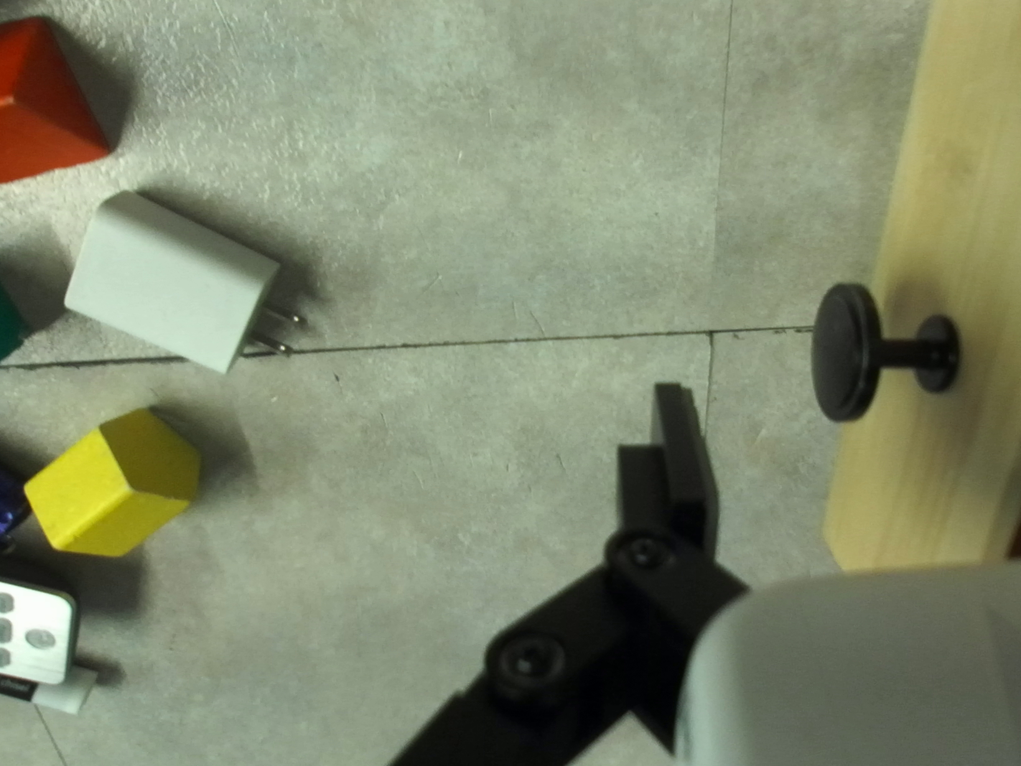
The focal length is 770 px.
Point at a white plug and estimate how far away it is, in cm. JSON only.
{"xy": [174, 281], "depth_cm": 24.5}
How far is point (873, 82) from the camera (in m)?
0.261
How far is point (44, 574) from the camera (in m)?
0.298
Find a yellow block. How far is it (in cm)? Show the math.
Pixel: (115, 480)
Edges: (79, 440), (151, 533)
Size in the image = sqrt((151 - 79)^2 + (533 - 440)^2) = 118 px
Physical size: about 4.1 cm
Distance = focal length * physical size / size in the image = 770 * 4.1 / 118 = 26.8 cm
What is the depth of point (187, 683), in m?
0.355
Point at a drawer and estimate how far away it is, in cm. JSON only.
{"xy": [999, 187], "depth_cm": 14.7}
